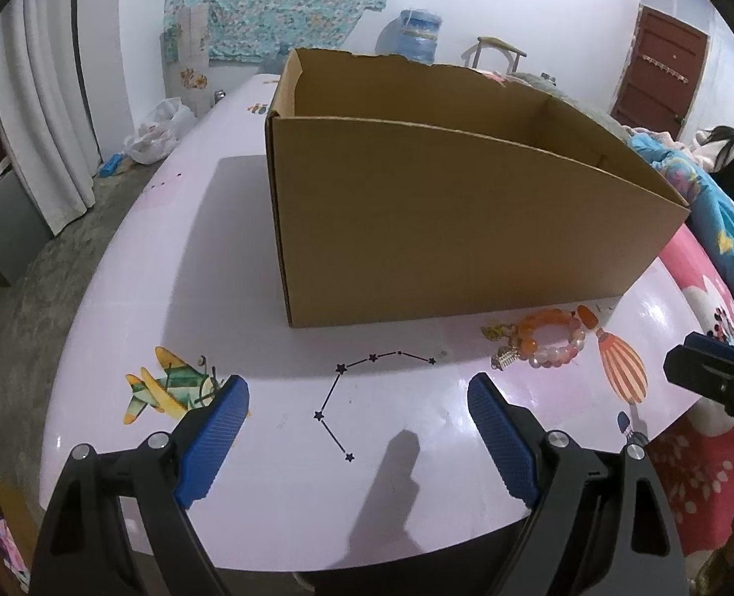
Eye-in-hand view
1. which of the point at (254, 102) and the point at (310, 77) does the camera see from farther away
the point at (254, 102)
2. Give the 3D distance separating the point at (254, 102) and the point at (361, 73).
26.2 cm
3. Guess how far the point at (603, 164) is from the lens.
22.1 cm
4. Can you measure the point at (156, 441) to the point at (530, 325)?
21.3 cm
5. Could you estimate how much farther the point at (361, 73) is from the camera than the point at (530, 325)?
4.2 cm
6. please estimate depth for the point at (156, 441)
6.5 cm
